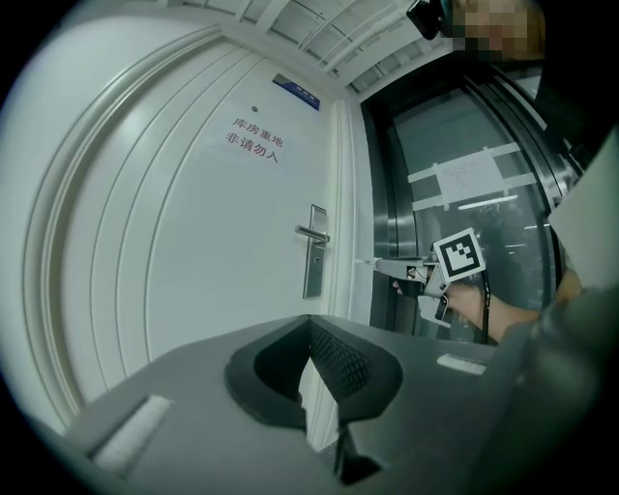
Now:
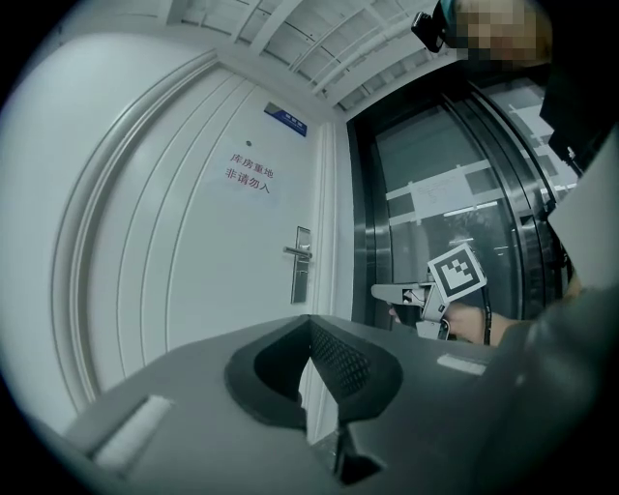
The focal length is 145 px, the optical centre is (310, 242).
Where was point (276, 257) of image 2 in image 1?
[287, 237]
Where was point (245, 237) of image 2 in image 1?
[246, 212]
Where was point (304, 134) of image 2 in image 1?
[316, 108]
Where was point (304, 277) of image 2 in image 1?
[319, 266]
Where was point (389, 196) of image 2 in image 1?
[411, 179]
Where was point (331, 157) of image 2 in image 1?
[347, 133]
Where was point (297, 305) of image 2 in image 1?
[310, 298]
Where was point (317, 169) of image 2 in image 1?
[332, 145]
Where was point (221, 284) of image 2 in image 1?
[214, 271]
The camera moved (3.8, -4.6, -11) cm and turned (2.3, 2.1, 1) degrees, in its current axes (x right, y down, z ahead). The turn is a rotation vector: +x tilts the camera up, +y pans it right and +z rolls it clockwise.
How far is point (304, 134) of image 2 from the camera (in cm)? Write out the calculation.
In image 1: (316, 108)
Lens distortion: too large to triangulate
Depth by eye ≈ 75.3 cm
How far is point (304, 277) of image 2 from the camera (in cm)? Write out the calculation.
In image 1: (319, 266)
Lens distortion: small
Without the rotation = (319, 266) rotated by (-2.3, -2.1, -1) degrees = (314, 272)
Parallax in x = 314 − 304 = 10 px
Pixels from centre = 314 − 310 = 4 px
Depth = (focal length × move right − pixels from centre × move ahead) / parallax = (145 × 3.8 − 4 × (-11)) / 10 = (551 − (-44)) / 10 = 595 / 10 = 59.5 cm
